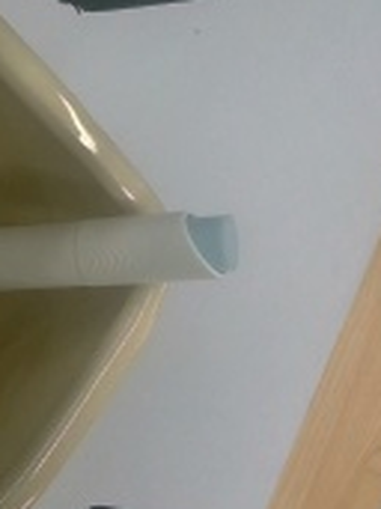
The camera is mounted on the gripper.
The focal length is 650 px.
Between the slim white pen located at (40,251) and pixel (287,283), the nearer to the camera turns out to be the slim white pen located at (40,251).
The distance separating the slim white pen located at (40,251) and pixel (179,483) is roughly 16.8 centimetres.
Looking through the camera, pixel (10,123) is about 12.5 centimetres away.
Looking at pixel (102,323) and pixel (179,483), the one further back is pixel (179,483).
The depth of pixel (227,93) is 28.0 centimetres.
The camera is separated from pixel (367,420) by 36.4 centimetres.
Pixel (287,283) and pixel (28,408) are 19.1 centimetres apart.
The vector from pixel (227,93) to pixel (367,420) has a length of 20.0 centimetres.
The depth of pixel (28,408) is 12.4 centimetres.
